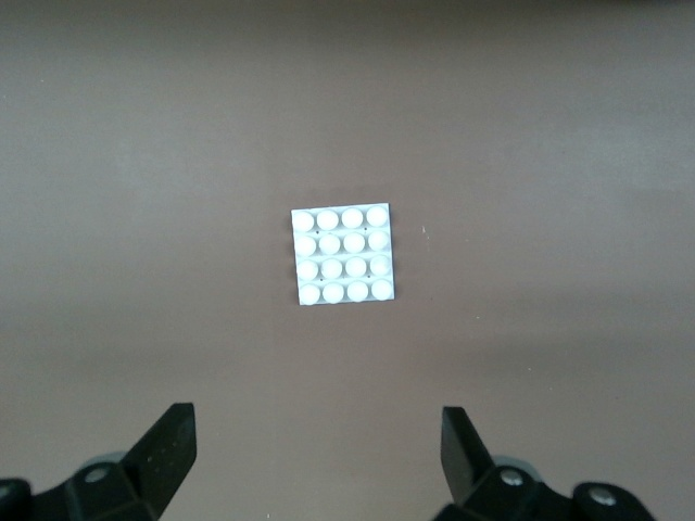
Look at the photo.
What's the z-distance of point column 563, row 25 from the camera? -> Estimated at 51.5 cm.
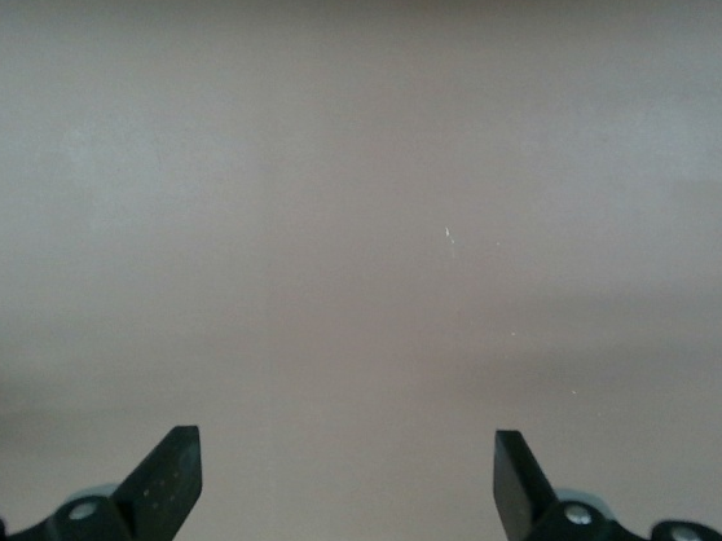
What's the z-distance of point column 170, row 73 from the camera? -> Estimated at 53.7 cm.
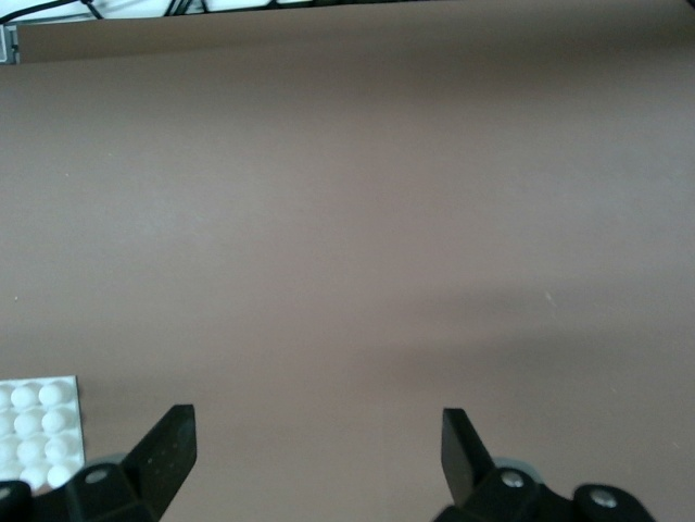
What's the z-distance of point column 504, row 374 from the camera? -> Estimated at 49.8 cm.
